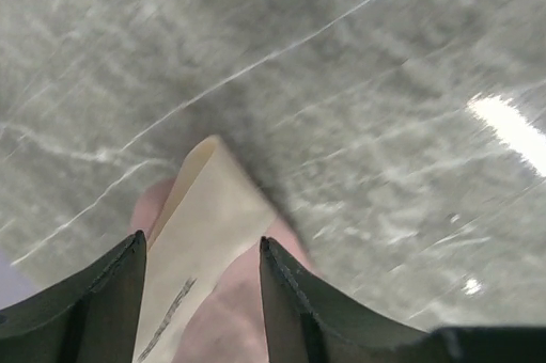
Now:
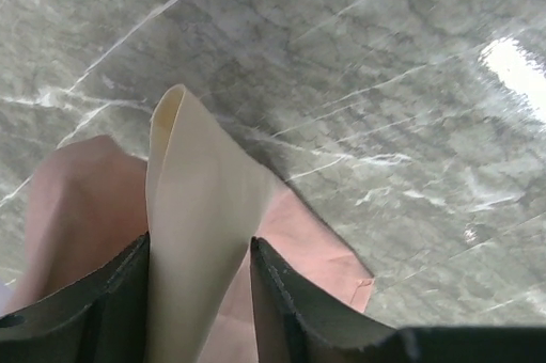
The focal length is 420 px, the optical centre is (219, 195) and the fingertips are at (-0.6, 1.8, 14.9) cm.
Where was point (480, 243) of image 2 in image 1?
[396, 267]
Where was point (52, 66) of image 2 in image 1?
[109, 134]
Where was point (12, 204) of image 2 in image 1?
[64, 233]
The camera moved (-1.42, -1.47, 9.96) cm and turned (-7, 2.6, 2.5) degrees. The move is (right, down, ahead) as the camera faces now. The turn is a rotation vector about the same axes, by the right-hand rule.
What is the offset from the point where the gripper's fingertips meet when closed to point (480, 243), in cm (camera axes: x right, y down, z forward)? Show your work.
Match in image 1: (396, 267)
Lens distortion: small
With the camera's turn undone = (396, 267) rotated by (7, -2.6, -2.5) degrees = (374, 207)
Shift in x = 374 - 480 = -106 px
Pixels from centre = 374 - 219 = 155 px
Depth = (focal length * move right - pixels from centre * move ahead) / shift = (420 * (-1.42) - 155 * 9.96) / (-106) = (-596.4 - 1543.8) / (-106) = -2140.2 / (-106) = 20.2 cm
Right of the camera = (x - centre x) * depth / focal length = (480 - 219) * 20.2 / 420 = 12.6 cm
Down from the camera = (y - centre y) * depth / focal length = (243 - 195) * 20.2 / 420 = 2.3 cm
Offset = (right, down, depth) - fingertips = (12.6, 2.3, 20.2) - (-0.6, 1.8, 14.9) = (13.2, 0.5, 5.3) cm
Would closing now pinch that exact spot? no
